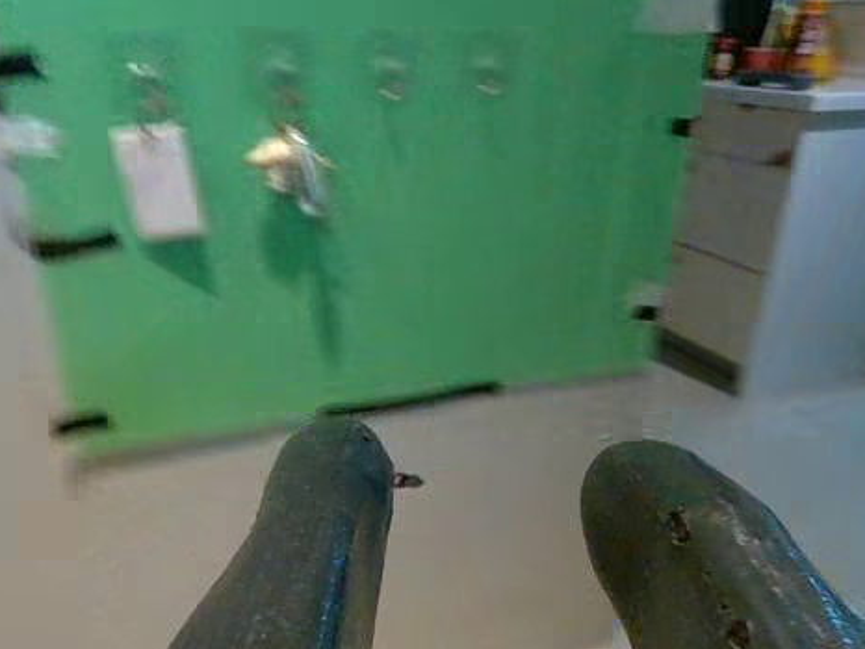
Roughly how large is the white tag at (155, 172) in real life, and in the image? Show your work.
Actual span ≈ 7.4 cm
Endpoints: (146, 129), (170, 237)
Span in the image = √((170 − 146)² + (237 − 129)²) = 111 px
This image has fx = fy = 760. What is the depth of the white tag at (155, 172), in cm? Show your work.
Depth = focal length × actual span ÷ span in the image = 760 × 7.4 ÷ 111 = 50.7 cm
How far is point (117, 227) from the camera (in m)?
0.542
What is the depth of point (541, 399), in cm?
77.9
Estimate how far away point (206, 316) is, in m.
0.595
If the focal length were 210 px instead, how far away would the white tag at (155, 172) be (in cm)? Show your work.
Depth = focal length × actual span ÷ span in the image = 210 × 7.4 ÷ 111 = 14.0 cm
